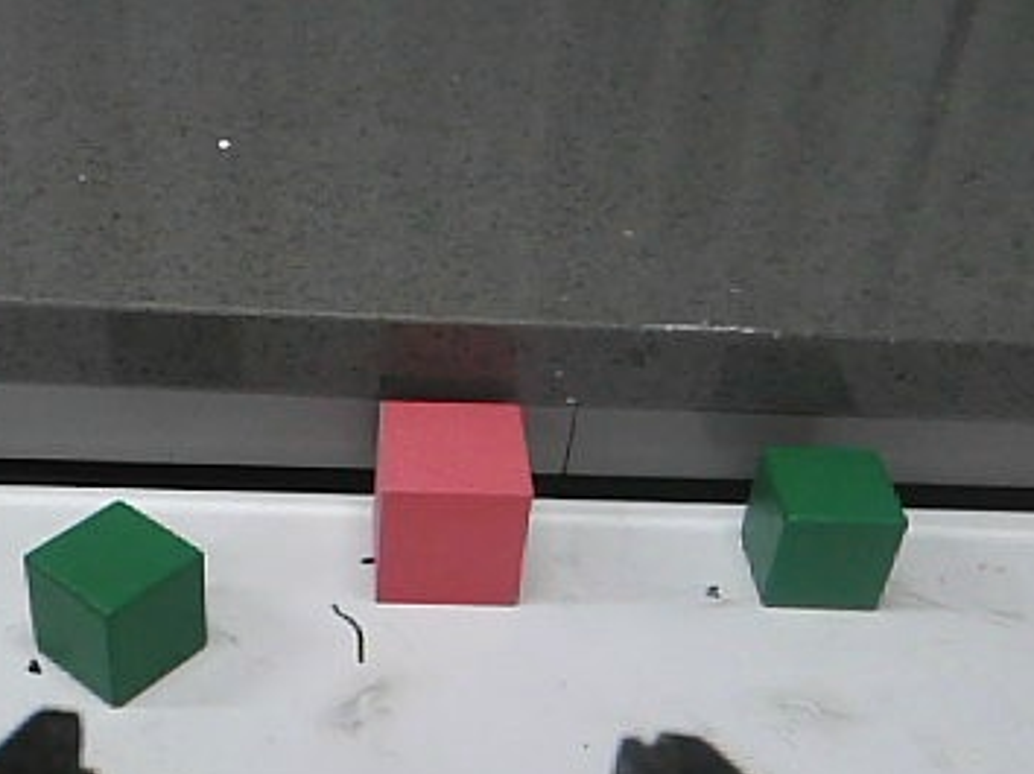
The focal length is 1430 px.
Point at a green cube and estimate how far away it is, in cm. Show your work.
Position in the image: (118, 585)
Edge pixels: (46, 651), (190, 547)
Apparent span = √((190 − 46)² + (651 − 547)²) = 178 px
True span ≈ 7.0 cm
Distance = focal length × true span / apparent span = 1430 × 7.0 / 178 = 56.2 cm
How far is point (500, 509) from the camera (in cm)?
55.4
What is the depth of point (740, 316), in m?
0.594
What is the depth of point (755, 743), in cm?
54.0
